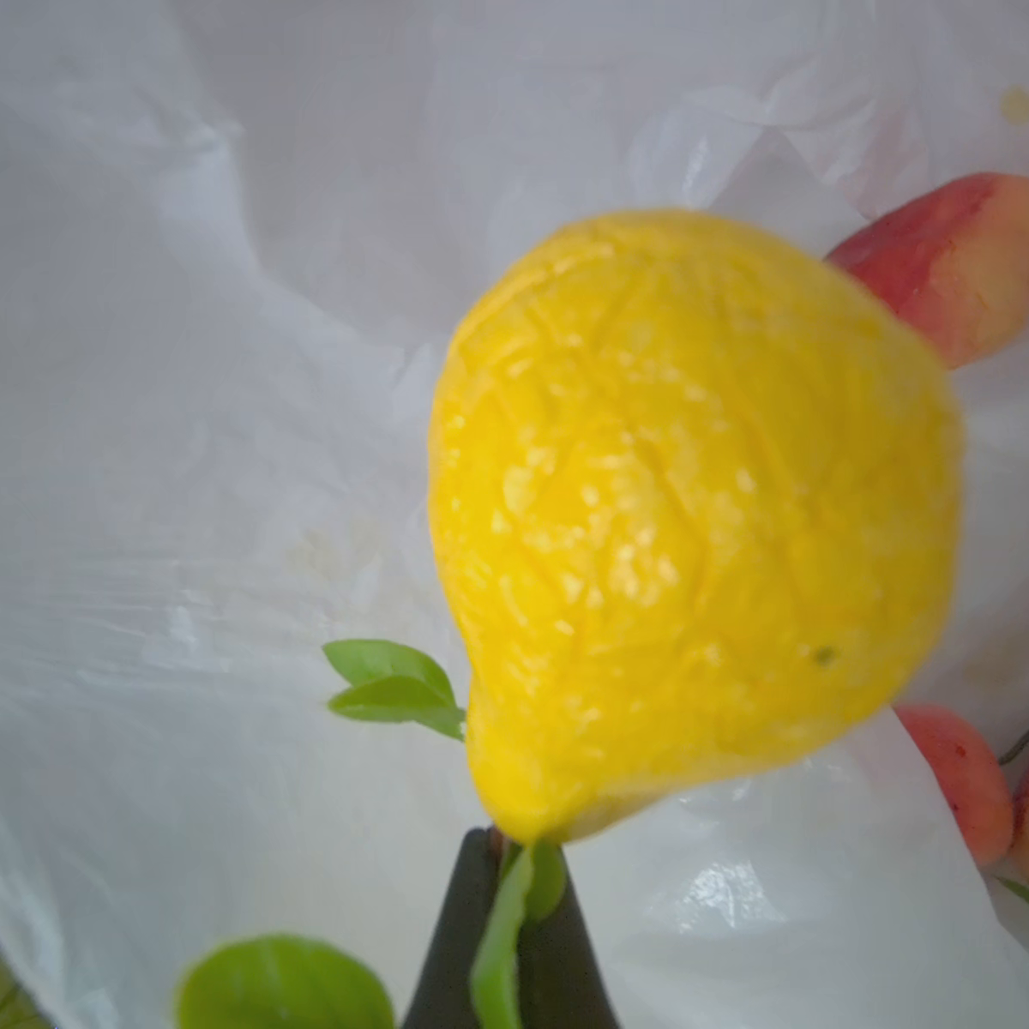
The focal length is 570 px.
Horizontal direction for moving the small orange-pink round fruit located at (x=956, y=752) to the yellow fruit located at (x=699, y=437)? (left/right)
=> left
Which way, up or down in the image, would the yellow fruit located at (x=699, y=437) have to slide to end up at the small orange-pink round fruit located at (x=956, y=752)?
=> down
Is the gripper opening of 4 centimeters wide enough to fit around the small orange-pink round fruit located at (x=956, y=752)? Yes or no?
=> Yes
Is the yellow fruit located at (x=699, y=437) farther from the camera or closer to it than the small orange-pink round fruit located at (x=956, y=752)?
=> closer
